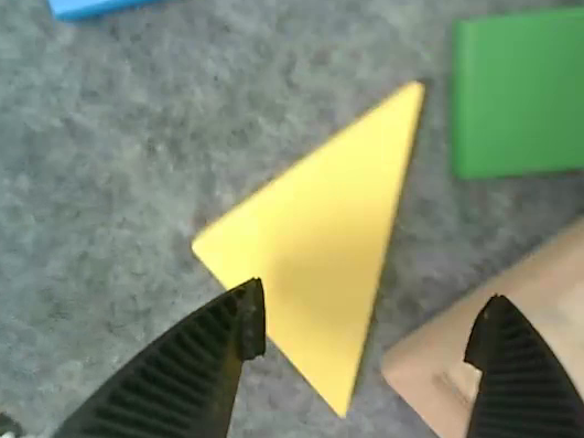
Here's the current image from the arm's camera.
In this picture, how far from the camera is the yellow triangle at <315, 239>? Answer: 14.7cm
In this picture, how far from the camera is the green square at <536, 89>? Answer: 12.4cm
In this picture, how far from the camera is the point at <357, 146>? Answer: 13.7cm
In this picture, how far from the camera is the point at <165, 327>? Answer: 16.0cm
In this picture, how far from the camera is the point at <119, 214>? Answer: 14.6cm
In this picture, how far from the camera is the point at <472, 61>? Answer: 12.3cm
